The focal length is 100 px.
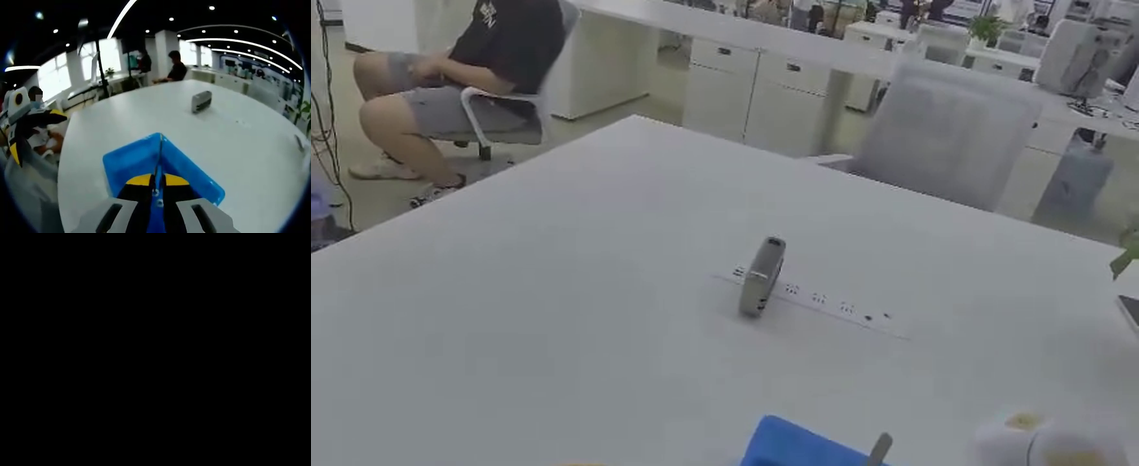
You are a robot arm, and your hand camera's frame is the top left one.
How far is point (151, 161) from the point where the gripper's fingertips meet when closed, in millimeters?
84

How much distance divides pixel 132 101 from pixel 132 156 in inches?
15.25

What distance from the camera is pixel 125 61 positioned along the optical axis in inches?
62.86

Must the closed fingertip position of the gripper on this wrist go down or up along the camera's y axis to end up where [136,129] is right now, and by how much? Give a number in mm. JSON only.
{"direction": "up", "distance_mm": 45}

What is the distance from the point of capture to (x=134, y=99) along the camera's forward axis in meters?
0.55

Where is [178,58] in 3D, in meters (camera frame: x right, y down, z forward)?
(0.389, -1.194, 1.559)

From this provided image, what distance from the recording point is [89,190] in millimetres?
144

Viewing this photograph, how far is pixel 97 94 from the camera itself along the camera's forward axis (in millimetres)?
1832

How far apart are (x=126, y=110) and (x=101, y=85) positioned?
1.565 ft

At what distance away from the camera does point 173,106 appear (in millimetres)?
438

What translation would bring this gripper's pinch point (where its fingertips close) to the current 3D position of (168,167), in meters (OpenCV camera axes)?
(0.018, 0.023, 0.063)

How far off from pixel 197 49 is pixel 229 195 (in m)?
6.63

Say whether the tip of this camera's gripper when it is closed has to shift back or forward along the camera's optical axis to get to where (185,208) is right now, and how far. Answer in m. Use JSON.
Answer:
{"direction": "back", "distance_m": 0.081}

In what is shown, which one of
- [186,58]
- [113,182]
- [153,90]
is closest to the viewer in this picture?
[113,182]

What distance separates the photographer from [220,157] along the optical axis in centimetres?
19.5

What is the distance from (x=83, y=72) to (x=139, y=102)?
3919 mm

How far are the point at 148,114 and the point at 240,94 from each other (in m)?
0.78

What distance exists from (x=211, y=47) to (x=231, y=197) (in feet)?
24.26

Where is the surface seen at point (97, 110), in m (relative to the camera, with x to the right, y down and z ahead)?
(-0.319, -0.075, 0.483)

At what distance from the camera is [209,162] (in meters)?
0.19

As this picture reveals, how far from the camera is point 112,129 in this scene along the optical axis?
1.069ft

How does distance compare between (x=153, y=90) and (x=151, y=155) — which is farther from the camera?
(x=153, y=90)

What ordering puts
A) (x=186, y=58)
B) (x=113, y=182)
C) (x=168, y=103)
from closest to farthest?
1. (x=113, y=182)
2. (x=168, y=103)
3. (x=186, y=58)

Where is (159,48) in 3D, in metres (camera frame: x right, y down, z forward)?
(0.102, -2.967, 3.245)

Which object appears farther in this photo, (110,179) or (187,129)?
(187,129)

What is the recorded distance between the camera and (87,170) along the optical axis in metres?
0.18

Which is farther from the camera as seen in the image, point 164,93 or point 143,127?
point 164,93
